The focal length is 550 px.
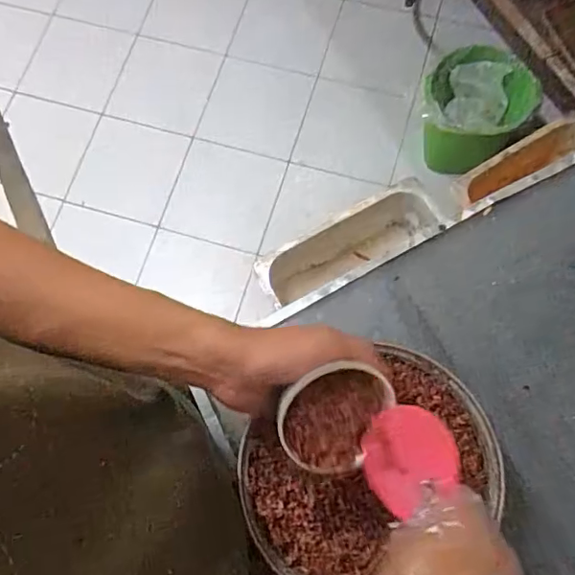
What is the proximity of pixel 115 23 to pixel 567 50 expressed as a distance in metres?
1.436

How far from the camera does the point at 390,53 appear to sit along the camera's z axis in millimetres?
1901

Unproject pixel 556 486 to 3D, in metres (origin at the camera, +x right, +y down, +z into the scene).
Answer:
(0.302, 0.223, 0.619)

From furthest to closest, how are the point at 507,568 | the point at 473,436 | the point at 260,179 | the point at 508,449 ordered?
the point at 260,179 > the point at 508,449 > the point at 473,436 > the point at 507,568

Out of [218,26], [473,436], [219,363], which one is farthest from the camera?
[218,26]

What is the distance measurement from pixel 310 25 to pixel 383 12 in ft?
0.819

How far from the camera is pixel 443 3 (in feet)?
5.770

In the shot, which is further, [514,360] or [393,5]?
[393,5]

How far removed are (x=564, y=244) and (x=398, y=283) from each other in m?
0.216

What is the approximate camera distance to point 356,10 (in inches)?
73.39

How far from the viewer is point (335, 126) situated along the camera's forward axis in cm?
180.4

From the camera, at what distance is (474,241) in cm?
69.0

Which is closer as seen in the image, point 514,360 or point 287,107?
point 514,360

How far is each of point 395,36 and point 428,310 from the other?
4.944ft

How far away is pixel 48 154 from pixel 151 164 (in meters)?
0.345

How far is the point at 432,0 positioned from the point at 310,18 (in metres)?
0.401

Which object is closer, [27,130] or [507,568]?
[507,568]

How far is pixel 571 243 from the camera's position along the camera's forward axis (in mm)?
689

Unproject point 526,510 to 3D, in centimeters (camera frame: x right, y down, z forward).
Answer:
(26.8, 25.0, 61.8)

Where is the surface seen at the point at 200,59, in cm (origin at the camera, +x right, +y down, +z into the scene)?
(-28.7, -75.4, 182.7)

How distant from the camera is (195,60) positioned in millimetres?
1828

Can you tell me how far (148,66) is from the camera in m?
1.830

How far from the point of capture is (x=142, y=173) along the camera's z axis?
171.6cm
